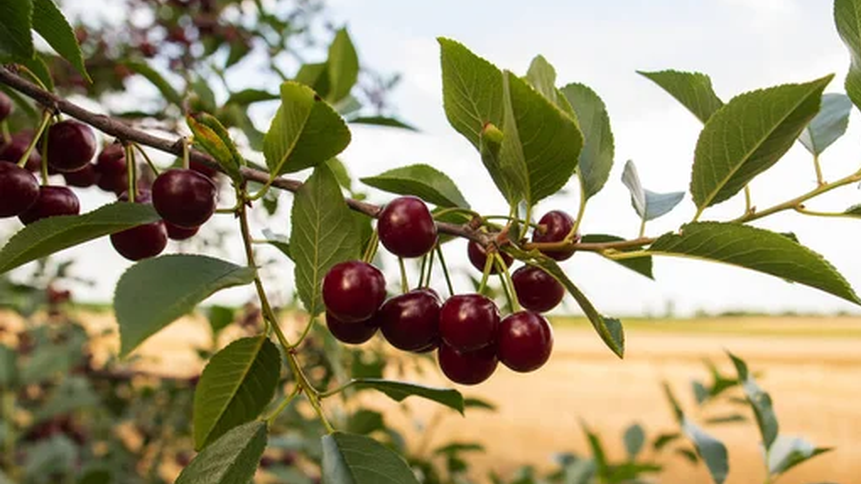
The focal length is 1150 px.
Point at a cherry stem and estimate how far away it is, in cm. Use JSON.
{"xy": [44, 157], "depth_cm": 44.8}
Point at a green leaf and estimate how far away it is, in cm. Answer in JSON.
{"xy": [757, 255], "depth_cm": 36.2}
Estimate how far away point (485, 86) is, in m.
0.383
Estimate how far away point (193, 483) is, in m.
0.370
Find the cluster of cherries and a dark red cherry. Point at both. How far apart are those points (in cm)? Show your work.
Cluster of cherries: at (461, 312), depth: about 39.9 cm
Dark red cherry: at (140, 235), depth: about 43.3 cm
Gap across the image: about 12.5 cm
Depth gap = 43.3 - 39.9 = 3.4 cm
Total distance = sqrt(gap across the image^2 + depth gap^2) = sqrt(12.5^2 + 3.4^2) = 13.0 cm
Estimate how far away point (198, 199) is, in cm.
39.5
